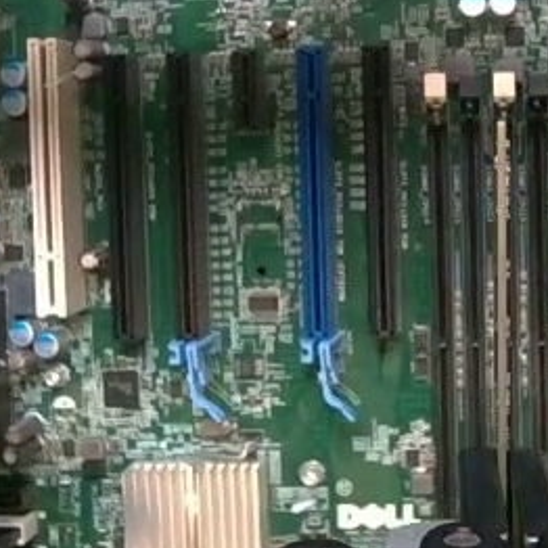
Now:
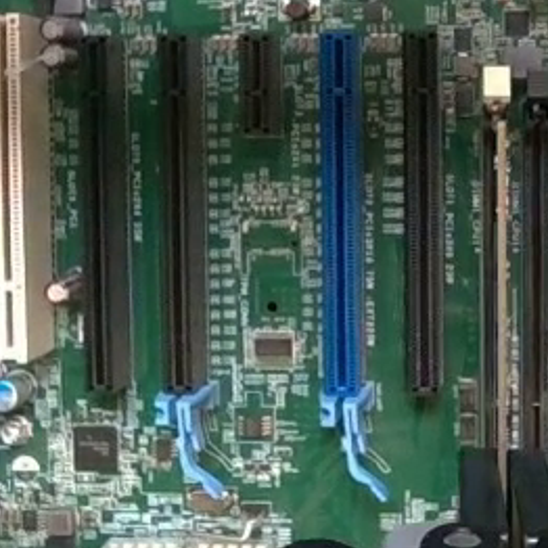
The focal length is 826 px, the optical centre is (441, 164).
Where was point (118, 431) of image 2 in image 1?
[139, 375]
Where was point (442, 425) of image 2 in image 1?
[401, 364]
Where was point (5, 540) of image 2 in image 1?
[48, 465]
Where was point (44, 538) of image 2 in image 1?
[81, 462]
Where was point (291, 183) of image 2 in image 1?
[275, 170]
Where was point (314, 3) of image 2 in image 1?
[291, 24]
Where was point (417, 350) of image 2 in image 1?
[378, 302]
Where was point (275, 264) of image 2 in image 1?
[263, 236]
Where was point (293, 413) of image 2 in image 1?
[280, 356]
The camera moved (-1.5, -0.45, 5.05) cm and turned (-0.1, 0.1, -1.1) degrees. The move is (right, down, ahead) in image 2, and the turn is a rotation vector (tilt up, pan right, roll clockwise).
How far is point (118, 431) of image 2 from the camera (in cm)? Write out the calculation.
Match in image 1: (139, 375)
Lens distortion: small
Without the rotation = (139, 375) rotated by (0.1, -0.1, 1.1) degrees = (134, 368)
Parallax in y = 368 - 431 = -63 px
Pixels from centre = 368 - 164 = 204 px
Depth = (focal length * move down - pixels from centre * move ahead) / parallax = (826 * (-0.45) - 204 * 5.05) / (-63) = (-371.7 - 1030.2) / (-63) = -1401.9 / (-63) = 22.3 cm
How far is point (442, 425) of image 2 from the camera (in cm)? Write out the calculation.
Match in image 1: (401, 364)
Lens distortion: small
Without the rotation = (401, 364) rotated by (0.1, -0.1, 1.1) degrees = (396, 362)
Parallax in y = 362 - 425 = -63 px
Pixels from centre = 362 - 164 = 198 px
Depth = (focal length * move down - pixels from centre * move ahead) / parallax = (826 * (-0.45) - 198 * 5.05) / (-63) = (-371.7 - 999.9) / (-63) = -1371.6 / (-63) = 21.8 cm
